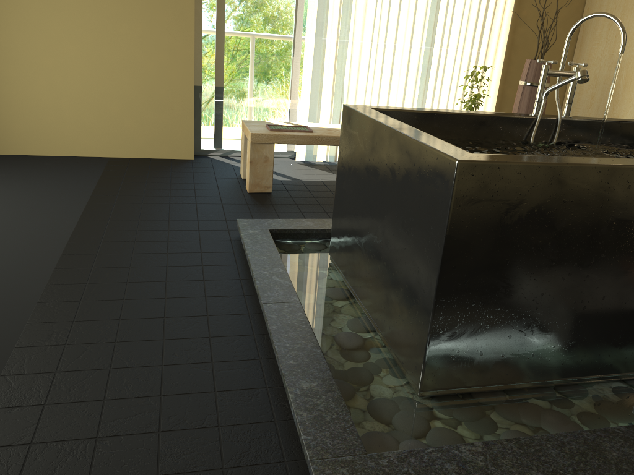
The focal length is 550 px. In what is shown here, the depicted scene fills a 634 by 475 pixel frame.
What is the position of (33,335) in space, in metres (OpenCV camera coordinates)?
(-0.95, 0.36, 1.84)

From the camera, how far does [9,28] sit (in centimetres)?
381

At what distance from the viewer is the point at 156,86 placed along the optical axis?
13.7 ft

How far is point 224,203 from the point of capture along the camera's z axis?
337cm

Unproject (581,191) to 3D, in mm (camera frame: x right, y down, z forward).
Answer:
(733, -105, 1519)

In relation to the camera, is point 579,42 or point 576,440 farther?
point 579,42

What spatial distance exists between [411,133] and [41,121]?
10.9ft

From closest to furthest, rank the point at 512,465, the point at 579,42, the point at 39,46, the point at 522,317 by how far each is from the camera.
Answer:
1. the point at 512,465
2. the point at 522,317
3. the point at 39,46
4. the point at 579,42

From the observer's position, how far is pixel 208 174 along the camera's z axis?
4.00 metres

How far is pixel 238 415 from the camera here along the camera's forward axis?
1542mm

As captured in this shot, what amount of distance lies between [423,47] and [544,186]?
3.31m

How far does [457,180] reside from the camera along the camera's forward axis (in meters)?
1.42

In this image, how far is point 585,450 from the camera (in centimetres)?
140

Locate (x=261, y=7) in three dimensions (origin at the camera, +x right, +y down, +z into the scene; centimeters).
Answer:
(-43, -174, 430)

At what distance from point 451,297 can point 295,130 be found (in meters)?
2.34

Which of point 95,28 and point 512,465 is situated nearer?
point 512,465

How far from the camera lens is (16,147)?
4080 millimetres

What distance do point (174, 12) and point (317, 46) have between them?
43.2 inches

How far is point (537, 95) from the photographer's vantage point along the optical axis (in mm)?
2515

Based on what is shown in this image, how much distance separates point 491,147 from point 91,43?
305 centimetres

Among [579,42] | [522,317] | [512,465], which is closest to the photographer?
[512,465]

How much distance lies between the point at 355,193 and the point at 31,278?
1.36 meters

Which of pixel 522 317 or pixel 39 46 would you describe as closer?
pixel 522 317
